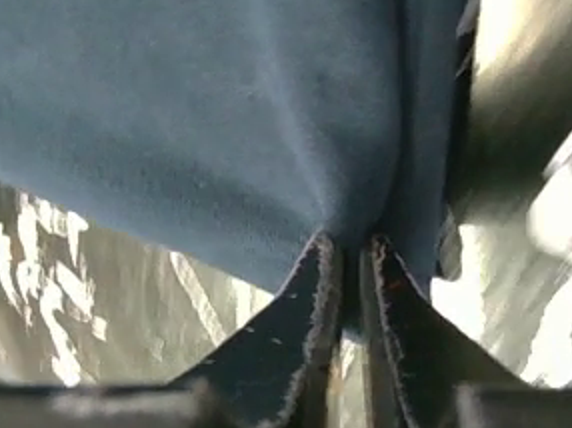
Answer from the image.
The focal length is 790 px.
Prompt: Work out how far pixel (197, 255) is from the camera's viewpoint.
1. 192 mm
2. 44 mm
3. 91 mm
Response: 1. 192 mm

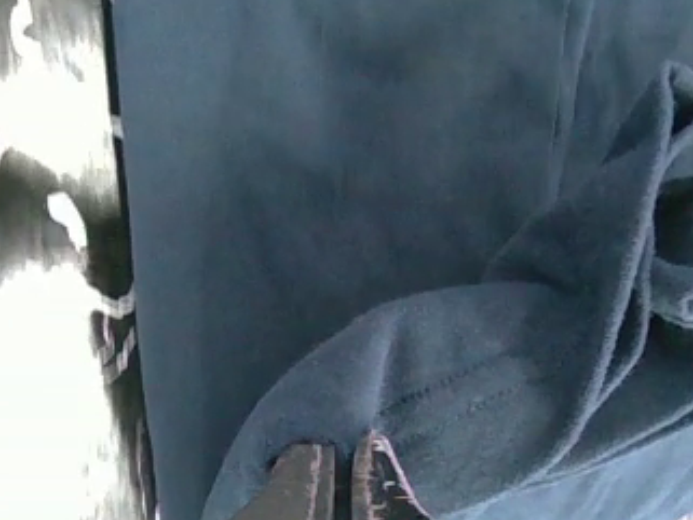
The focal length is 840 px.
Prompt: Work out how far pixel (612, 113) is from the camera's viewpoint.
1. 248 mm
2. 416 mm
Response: 1. 248 mm

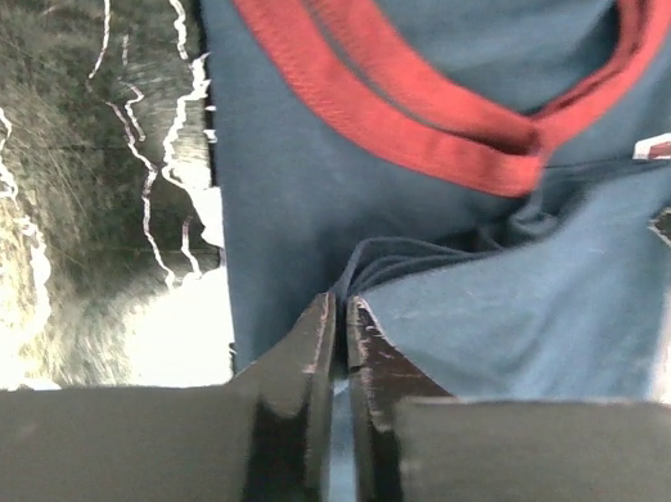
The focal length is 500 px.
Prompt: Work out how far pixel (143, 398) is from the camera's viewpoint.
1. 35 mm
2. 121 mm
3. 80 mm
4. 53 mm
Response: 1. 35 mm

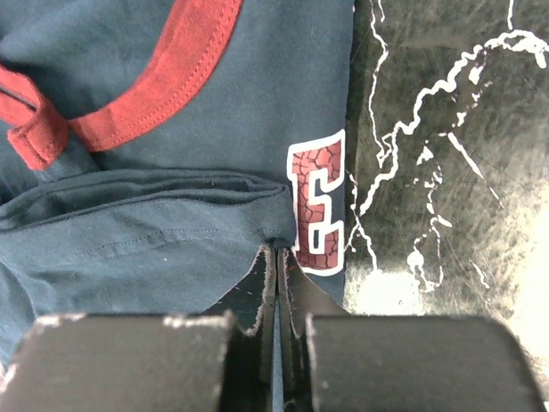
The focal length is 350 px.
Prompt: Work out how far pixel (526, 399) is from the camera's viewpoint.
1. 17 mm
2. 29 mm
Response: 2. 29 mm

